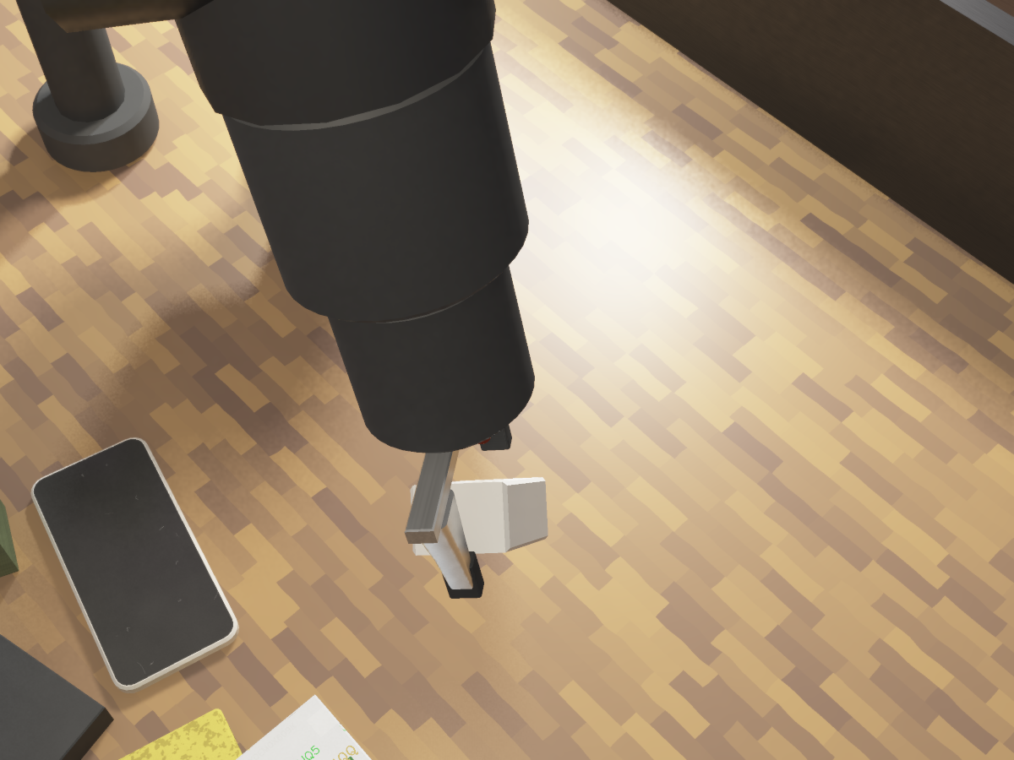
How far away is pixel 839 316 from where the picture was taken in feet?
2.754

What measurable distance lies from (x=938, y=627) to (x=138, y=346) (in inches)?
19.94

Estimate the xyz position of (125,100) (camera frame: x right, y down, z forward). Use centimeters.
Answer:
(-26.0, -19.1, 88.8)

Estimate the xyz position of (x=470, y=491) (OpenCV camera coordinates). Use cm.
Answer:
(-1.2, 3.6, 41.9)

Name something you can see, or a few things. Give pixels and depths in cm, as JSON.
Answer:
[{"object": "phone", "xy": [133, 565], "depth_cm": 72.8}]

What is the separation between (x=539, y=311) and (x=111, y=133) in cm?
31.3

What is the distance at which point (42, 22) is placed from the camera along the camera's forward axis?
0.805 meters

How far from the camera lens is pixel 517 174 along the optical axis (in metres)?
0.364

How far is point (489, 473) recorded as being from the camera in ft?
2.535

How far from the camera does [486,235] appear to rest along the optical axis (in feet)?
1.147

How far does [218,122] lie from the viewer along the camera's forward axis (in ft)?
3.039

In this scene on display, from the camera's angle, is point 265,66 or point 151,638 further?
point 151,638

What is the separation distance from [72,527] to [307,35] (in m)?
0.513

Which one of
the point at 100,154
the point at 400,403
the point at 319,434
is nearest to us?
the point at 400,403

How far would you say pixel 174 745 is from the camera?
0.654 m

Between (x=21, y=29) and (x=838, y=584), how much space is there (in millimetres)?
710

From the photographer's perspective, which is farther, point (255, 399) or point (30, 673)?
point (255, 399)

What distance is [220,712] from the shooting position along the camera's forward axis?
0.665m
